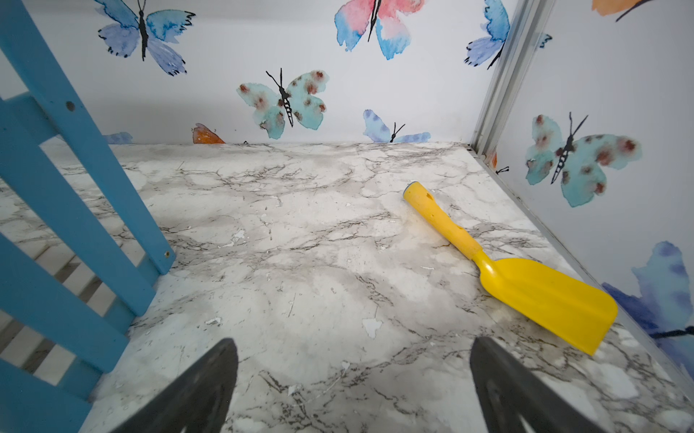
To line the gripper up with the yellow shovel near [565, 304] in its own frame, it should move 17.7 cm to the right and 6.3 cm down.
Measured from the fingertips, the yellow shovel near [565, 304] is 20.7 cm away.
